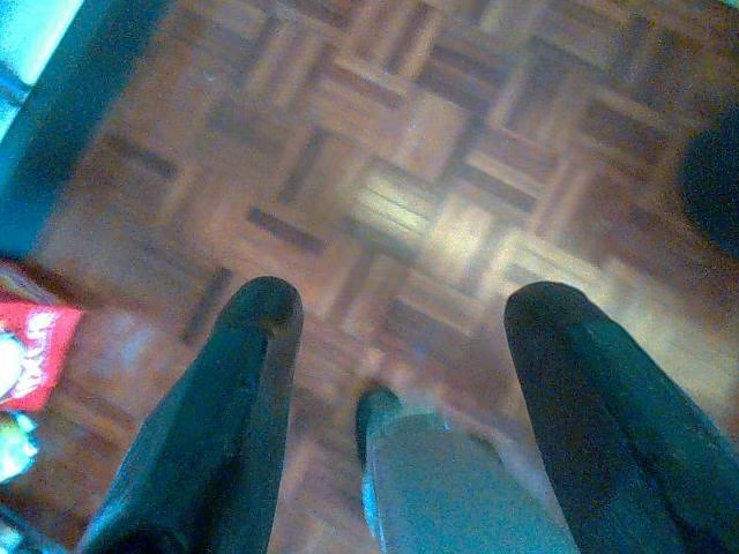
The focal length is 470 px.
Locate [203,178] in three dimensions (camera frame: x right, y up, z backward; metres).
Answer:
(-0.243, 0.140, -0.672)

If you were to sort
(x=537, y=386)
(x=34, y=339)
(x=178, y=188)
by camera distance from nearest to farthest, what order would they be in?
(x=537, y=386)
(x=34, y=339)
(x=178, y=188)

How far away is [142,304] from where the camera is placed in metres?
0.66

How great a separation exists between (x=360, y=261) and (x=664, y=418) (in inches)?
24.16

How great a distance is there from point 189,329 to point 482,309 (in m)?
0.41

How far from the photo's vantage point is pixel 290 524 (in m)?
0.64

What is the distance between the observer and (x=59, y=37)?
0.59 m

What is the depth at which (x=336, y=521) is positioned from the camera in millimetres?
646

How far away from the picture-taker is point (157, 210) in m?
0.67

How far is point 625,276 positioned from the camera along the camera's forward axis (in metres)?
0.68

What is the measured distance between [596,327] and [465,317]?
60.1cm

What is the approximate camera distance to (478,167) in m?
0.68

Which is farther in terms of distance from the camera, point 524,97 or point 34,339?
point 524,97

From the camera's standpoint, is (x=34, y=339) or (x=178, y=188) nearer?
(x=34, y=339)

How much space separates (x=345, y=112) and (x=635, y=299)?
0.50m

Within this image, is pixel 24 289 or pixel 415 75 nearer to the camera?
pixel 24 289

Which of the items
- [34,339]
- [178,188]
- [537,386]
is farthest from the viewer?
[178,188]

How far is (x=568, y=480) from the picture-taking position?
0.256 ft

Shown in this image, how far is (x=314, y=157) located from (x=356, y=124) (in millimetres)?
78

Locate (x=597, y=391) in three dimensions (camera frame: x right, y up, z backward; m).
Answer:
(0.032, -0.017, -0.067)

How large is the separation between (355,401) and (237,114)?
17.42 inches

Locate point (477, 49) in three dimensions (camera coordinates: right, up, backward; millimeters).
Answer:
(154, 336, -694)

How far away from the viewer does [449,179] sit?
0.68 meters
